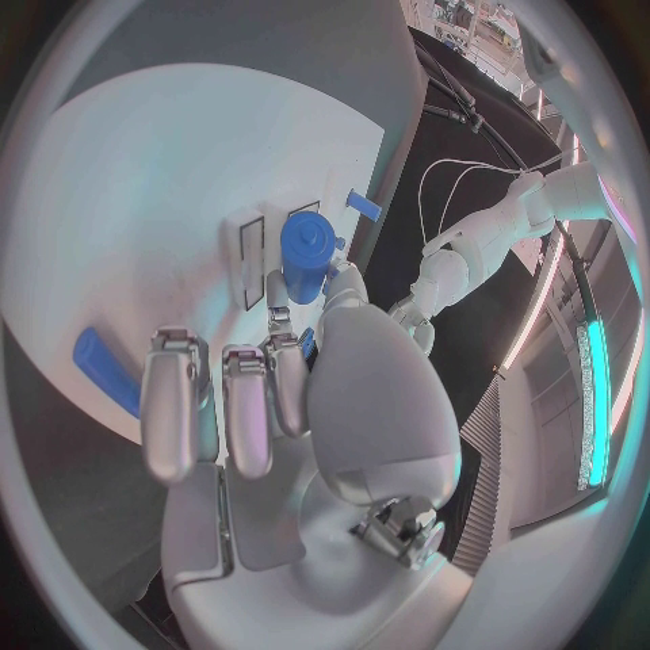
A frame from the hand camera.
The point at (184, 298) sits 86mm from the camera.
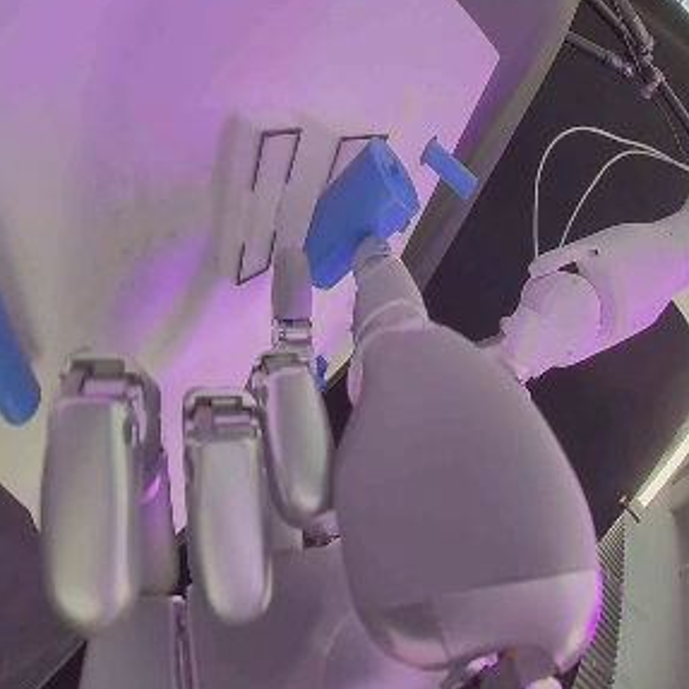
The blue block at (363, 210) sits 127mm from the camera.
